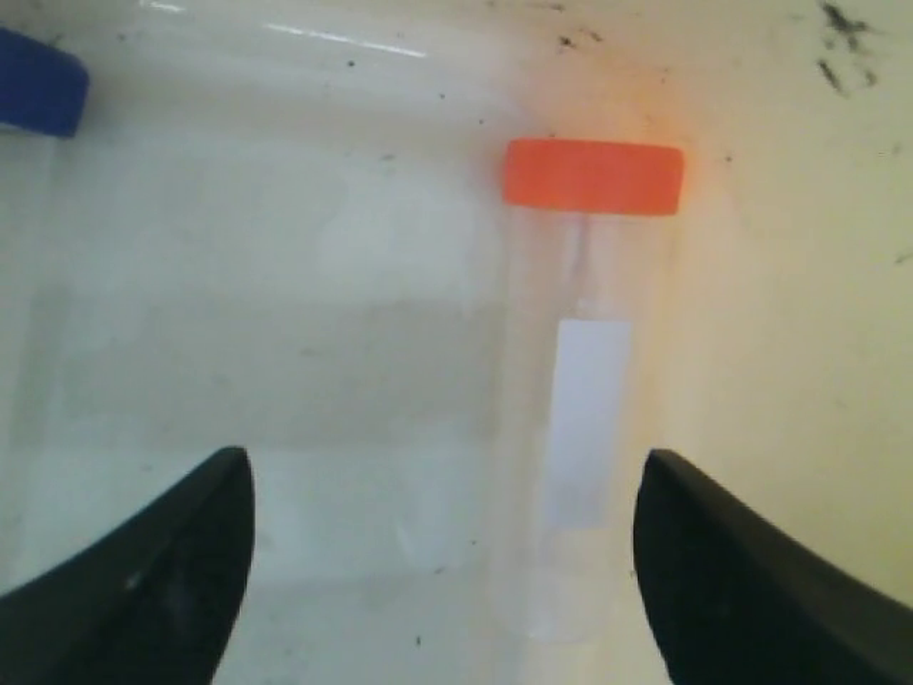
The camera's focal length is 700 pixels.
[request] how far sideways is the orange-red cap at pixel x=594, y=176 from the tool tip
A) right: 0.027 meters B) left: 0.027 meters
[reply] A
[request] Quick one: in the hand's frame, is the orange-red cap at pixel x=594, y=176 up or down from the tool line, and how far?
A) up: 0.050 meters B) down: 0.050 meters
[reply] A
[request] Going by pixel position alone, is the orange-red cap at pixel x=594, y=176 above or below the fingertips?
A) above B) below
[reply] A
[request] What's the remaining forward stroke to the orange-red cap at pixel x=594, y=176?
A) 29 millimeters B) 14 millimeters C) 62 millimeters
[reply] A
